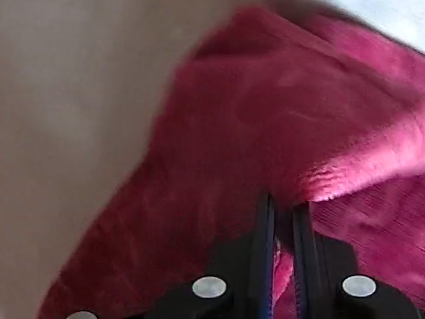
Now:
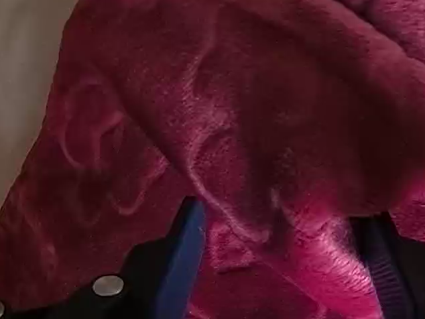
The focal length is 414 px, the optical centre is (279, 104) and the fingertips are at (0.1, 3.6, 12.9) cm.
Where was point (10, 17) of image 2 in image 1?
[100, 65]
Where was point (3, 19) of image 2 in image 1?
[93, 67]
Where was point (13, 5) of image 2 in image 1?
[103, 56]
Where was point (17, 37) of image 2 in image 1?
[110, 84]
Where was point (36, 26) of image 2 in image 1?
[126, 74]
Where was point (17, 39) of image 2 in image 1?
[111, 85]
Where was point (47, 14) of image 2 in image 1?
[138, 65]
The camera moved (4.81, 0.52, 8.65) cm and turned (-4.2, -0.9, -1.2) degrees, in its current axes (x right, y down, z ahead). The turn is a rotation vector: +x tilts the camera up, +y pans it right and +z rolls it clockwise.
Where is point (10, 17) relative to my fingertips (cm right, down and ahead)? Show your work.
Match in image 1: (100, 65)
Lens distortion: too large to triangulate
Depth by eye ≈ 23.5 cm
Right of the camera ≈ -18.4 cm
Down from the camera ≈ -6.0 cm
From the fingertips = (right, down, depth) - fingertips = (-18.4, -6.0, 23.5) - (0.1, 3.6, 12.9) = (-18.5, -9.6, 10.6) cm
Between the fingers? no
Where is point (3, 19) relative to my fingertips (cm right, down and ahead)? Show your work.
Match in image 1: (93, 67)
Lens distortion: too large to triangulate
Depth by eye ≈ 23.9 cm
Right of the camera ≈ -19.3 cm
Down from the camera ≈ -6.0 cm
From the fingertips = (right, down, depth) - fingertips = (-19.3, -6.0, 23.9) - (0.1, 3.6, 12.9) = (-19.4, -9.6, 11.0) cm
Between the fingers? no
